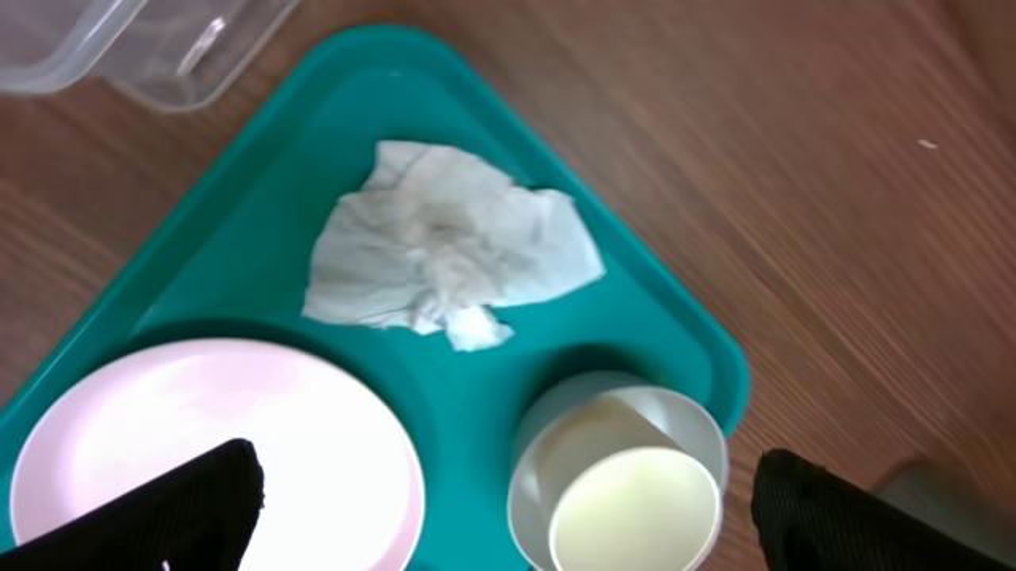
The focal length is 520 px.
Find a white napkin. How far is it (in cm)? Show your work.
Position in the image: (446, 245)
Endpoints: (327, 221), (597, 279)
Size in pixels = √((597 - 327)² + (279 - 221)²) = 276 px
Actual size ≈ 14.0 cm
Depth = focal length · actual size / size in pixels = 520 · 14.0 / 276 = 26.4 cm
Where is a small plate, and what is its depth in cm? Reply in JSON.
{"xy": [188, 395], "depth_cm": 24.7}
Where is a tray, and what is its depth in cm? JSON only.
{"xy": [378, 86], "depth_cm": 23.7}
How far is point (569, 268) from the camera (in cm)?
27.1
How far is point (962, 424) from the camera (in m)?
0.377
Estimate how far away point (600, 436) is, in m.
0.220
